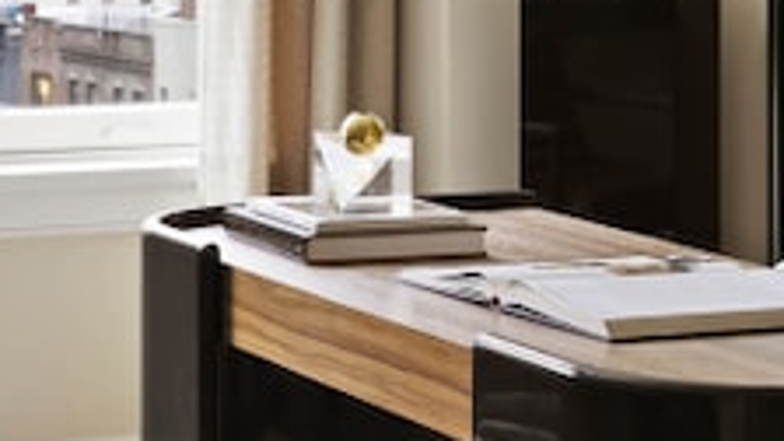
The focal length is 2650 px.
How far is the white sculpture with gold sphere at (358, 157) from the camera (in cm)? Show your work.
Edges: (362, 112), (362, 213)
True span ≈ 12.6 cm
Apparent span = 213 − 112 = 101 px
Distance from the camera = focal length × true span ÷ apparent span = 2650 × 12.6 ÷ 101 = 330.6 cm
